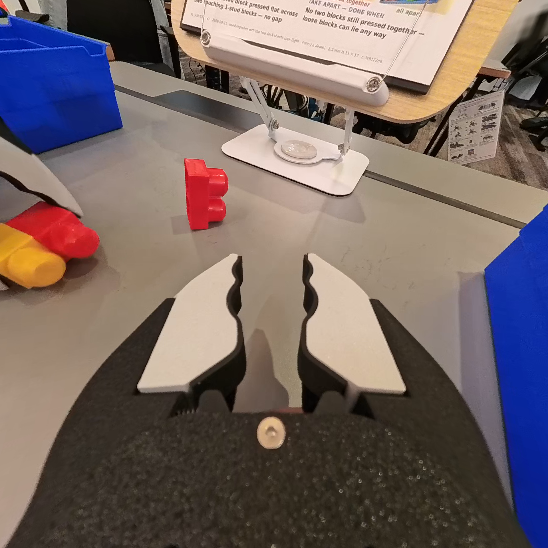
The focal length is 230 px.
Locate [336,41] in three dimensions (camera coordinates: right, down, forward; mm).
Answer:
(61, -227, 225)

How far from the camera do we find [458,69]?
203mm

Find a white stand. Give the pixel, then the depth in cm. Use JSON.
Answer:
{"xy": [296, 160], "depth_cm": 37.0}

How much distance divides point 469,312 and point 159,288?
295 millimetres

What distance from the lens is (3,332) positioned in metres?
0.166

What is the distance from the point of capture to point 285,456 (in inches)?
1.80

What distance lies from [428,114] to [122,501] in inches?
12.42

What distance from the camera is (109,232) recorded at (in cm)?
23.8

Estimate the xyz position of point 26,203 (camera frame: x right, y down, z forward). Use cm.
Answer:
(-27.0, -7.7, 25.1)

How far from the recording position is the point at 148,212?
264 millimetres

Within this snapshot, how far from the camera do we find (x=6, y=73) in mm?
250

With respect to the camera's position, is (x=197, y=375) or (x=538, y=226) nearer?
(x=197, y=375)

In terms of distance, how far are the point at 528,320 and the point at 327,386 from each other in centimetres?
20.8

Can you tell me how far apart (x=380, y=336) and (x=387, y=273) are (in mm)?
192

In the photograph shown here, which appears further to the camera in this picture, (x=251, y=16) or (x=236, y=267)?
(x=251, y=16)

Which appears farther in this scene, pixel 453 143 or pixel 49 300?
pixel 453 143

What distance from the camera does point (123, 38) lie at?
1.223 metres

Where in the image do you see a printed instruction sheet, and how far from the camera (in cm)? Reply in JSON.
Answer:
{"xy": [326, 26], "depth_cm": 22.5}

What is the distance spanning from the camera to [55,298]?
186 mm
